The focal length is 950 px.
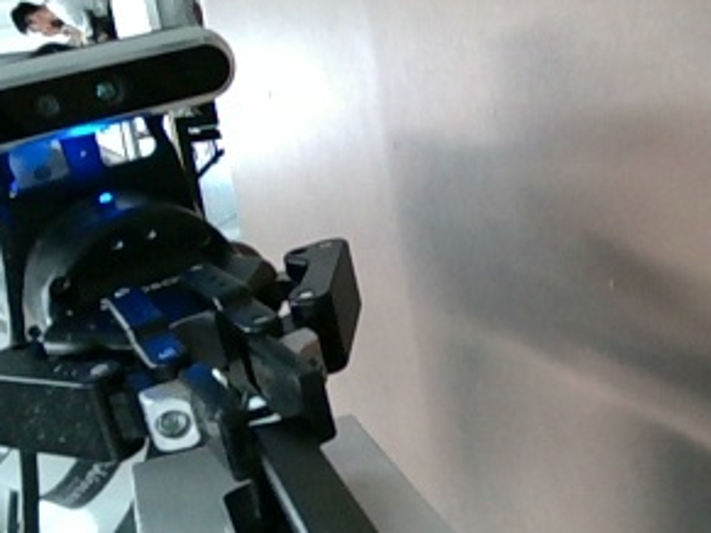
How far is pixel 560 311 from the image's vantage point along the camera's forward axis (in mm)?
403

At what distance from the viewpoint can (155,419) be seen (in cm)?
28.9

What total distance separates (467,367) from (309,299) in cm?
26.7

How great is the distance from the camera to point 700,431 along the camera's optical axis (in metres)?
0.311

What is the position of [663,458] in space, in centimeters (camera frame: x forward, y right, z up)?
(34.0, 11.4, -7.2)

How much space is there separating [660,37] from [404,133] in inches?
11.19

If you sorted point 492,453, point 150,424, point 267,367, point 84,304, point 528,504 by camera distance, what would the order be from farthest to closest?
point 492,453, point 528,504, point 84,304, point 150,424, point 267,367

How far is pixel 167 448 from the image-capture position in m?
0.287

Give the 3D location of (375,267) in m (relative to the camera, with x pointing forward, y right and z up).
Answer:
(0.696, 0.016, -0.001)

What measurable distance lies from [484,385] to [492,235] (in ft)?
0.320

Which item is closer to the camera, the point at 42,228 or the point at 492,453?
the point at 42,228

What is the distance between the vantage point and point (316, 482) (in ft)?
0.686

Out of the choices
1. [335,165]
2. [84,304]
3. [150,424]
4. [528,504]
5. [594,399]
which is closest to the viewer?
[150,424]

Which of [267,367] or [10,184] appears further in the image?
[10,184]

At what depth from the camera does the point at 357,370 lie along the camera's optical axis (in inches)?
32.21

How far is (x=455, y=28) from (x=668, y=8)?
0.184m

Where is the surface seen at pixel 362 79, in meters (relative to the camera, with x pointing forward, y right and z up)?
(0.634, 0.006, 0.124)

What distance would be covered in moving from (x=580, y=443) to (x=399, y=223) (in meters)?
0.243

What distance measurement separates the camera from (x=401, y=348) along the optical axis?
0.671m

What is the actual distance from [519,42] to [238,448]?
229 mm

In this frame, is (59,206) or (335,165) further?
(335,165)

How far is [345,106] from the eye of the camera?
0.692 meters

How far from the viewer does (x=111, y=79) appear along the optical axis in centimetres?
32.9
